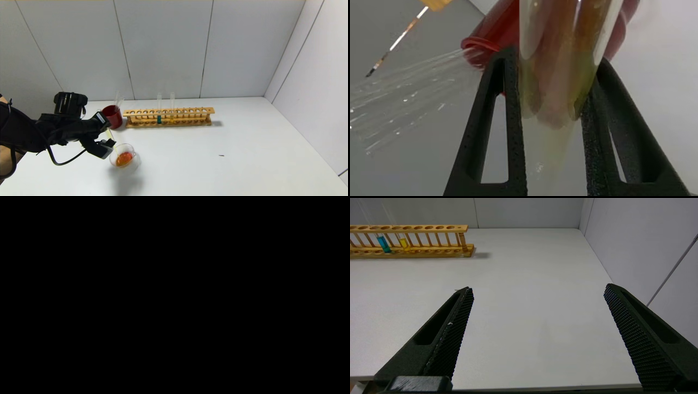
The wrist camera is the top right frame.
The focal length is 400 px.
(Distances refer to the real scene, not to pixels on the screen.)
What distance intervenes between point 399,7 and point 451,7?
0.05m

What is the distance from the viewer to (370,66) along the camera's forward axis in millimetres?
385

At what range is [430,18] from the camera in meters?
0.41

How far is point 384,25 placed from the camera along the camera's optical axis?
1.271ft

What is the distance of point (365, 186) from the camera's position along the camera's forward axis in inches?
15.42

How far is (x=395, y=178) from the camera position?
15.89 inches

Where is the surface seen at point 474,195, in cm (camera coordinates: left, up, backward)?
(1.0, -1.9, -8.0)

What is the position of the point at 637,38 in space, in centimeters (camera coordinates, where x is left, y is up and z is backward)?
(-8.3, 4.4, -29.6)

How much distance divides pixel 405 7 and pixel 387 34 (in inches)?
1.29

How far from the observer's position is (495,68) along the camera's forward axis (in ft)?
0.40

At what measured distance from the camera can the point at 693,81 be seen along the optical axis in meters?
0.30

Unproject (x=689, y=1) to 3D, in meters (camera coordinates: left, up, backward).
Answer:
(-0.095, 0.055, -0.229)

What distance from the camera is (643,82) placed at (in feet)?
1.14

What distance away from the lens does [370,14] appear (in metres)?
0.38

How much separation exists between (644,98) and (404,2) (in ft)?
0.82
